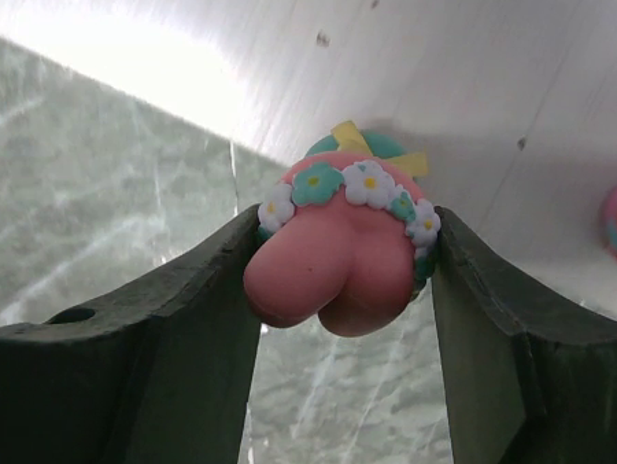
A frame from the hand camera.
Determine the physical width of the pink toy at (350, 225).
About 3.9 centimeters.
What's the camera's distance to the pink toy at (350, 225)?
About 11.4 centimeters.
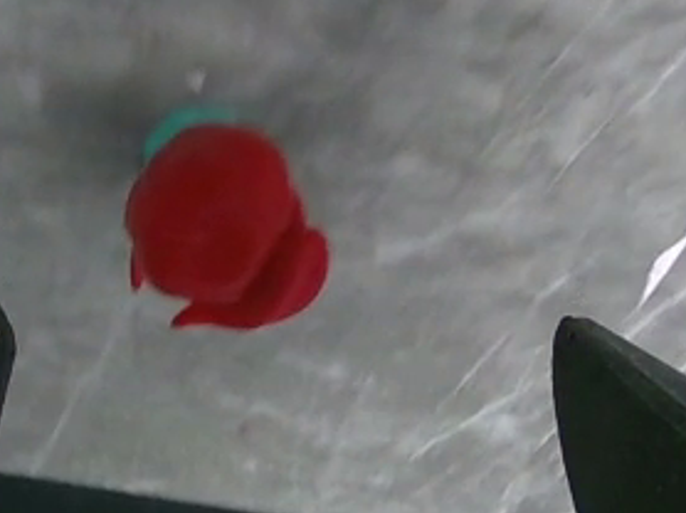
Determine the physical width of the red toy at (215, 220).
About 3.5 centimeters.
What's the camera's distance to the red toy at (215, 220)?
About 17.3 centimeters.
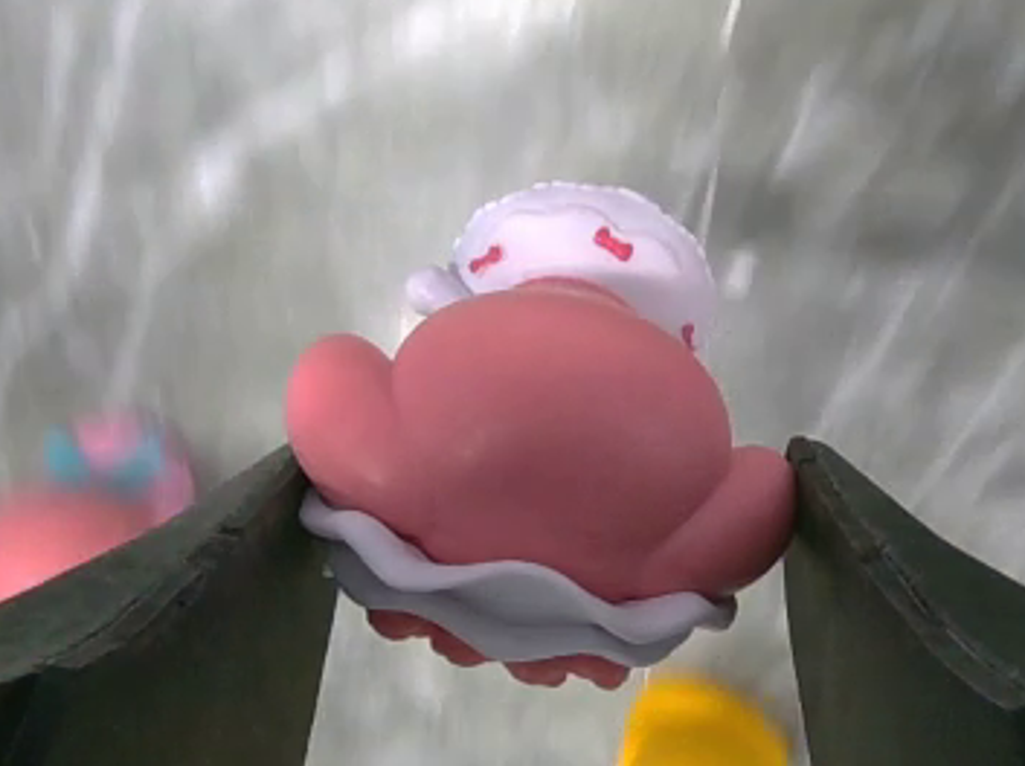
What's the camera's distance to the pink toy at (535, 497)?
About 11.6 centimeters.
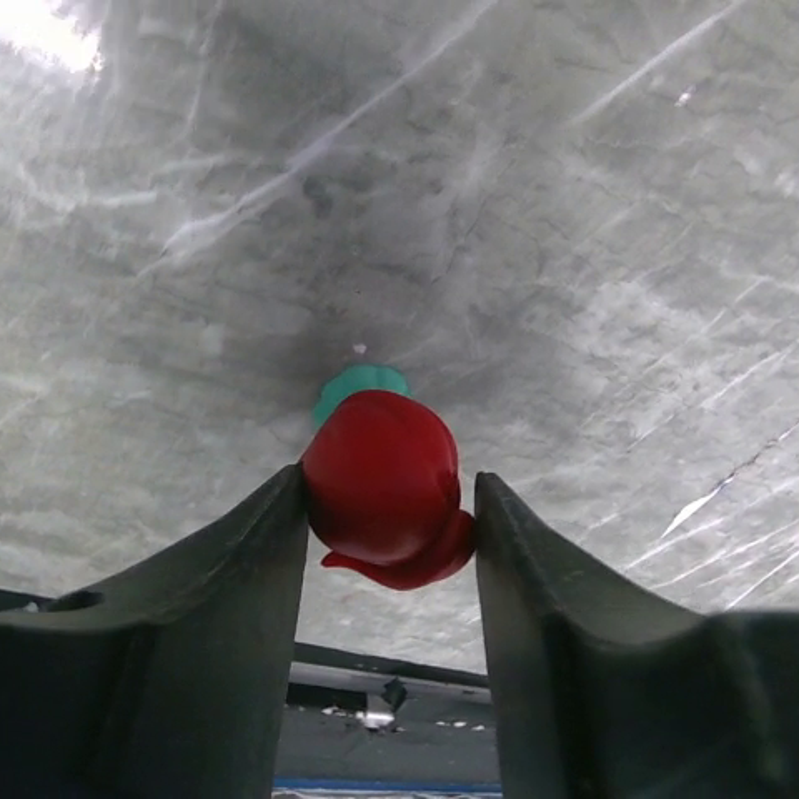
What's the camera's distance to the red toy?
About 13.0 centimeters.
